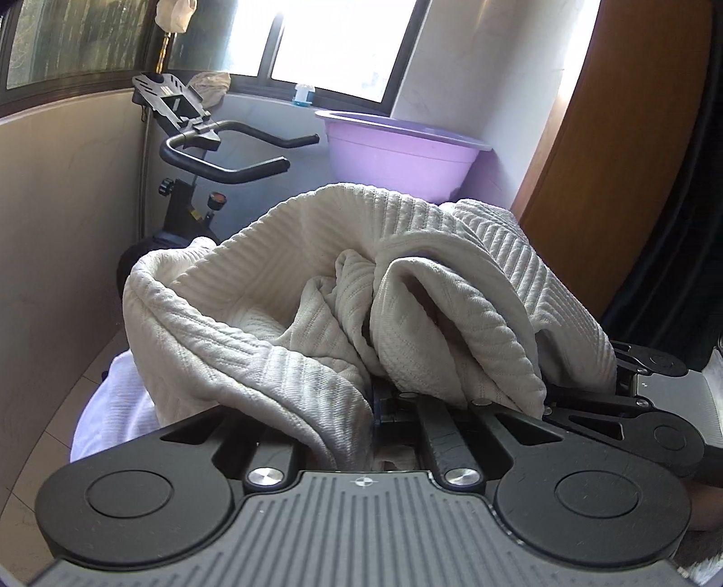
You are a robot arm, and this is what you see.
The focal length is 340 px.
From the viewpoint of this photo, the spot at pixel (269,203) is 1.235 m away.
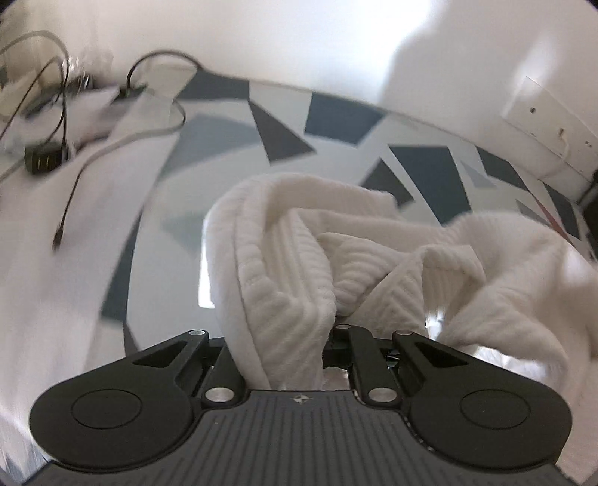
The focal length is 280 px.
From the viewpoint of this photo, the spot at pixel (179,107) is 0.312 m away.
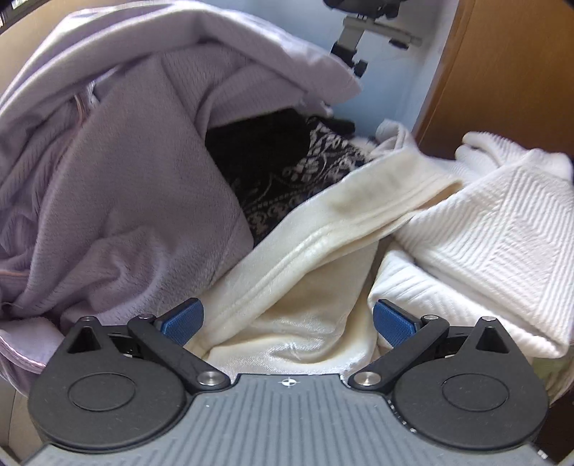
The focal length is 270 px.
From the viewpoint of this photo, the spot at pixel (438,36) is 0.412 m away.
